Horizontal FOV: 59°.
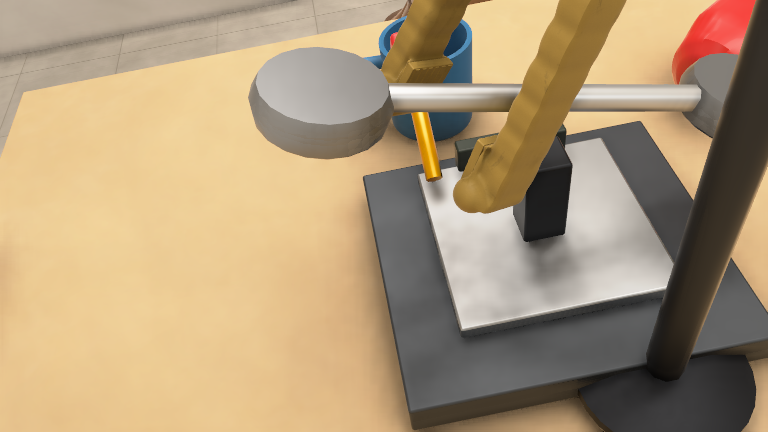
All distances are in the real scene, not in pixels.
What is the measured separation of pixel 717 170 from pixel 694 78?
0.482 ft

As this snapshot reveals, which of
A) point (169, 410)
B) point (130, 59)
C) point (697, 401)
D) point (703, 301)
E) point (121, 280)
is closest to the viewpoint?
point (703, 301)

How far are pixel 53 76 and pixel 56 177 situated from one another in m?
1.968

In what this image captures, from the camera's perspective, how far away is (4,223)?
0.570 m

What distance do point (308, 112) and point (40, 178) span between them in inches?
15.25

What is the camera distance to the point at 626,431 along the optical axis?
37.3 cm

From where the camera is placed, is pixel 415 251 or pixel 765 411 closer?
pixel 765 411

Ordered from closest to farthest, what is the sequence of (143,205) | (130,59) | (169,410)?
(169,410), (143,205), (130,59)

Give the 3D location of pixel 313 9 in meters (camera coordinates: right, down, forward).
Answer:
(-0.251, -0.736, 2.408)

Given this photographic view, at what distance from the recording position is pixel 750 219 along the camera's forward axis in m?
0.476

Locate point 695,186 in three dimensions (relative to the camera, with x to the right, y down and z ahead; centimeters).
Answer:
(23.2, -2.2, 50.3)

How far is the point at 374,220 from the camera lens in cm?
48.6

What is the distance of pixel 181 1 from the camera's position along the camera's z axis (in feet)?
7.873

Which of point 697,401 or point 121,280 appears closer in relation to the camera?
point 697,401

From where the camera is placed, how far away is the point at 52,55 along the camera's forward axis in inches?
95.18

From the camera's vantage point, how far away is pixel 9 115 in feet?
7.208

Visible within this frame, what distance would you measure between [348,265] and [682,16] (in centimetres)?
41.6

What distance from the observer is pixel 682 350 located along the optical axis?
1.174ft

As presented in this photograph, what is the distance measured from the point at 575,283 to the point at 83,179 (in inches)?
16.89

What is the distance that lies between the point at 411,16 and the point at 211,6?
88.09 inches

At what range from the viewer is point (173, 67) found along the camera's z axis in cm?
69.8

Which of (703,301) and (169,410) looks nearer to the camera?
(703,301)

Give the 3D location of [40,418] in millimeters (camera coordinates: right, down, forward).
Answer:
(-223, 132, 439)
